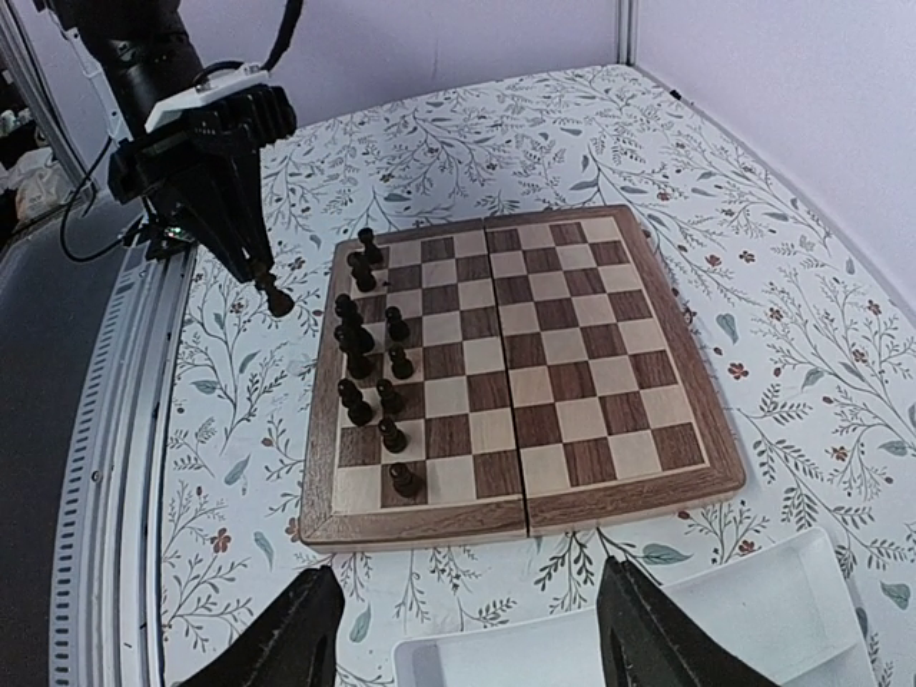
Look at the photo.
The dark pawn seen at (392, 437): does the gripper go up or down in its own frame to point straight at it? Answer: down
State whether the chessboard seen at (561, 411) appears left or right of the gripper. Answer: right
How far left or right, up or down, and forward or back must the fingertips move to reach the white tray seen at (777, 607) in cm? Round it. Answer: 20 right, 16 down and 7 forward
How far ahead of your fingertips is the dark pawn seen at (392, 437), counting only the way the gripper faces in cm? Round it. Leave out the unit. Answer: 19
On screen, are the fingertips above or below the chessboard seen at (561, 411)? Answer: below
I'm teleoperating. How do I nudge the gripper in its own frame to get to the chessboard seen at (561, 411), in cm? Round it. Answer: 7 right, 9 down and 20 forward
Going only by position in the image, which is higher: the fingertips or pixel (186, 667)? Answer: the fingertips
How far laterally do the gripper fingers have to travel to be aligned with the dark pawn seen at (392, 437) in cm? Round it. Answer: 4 left
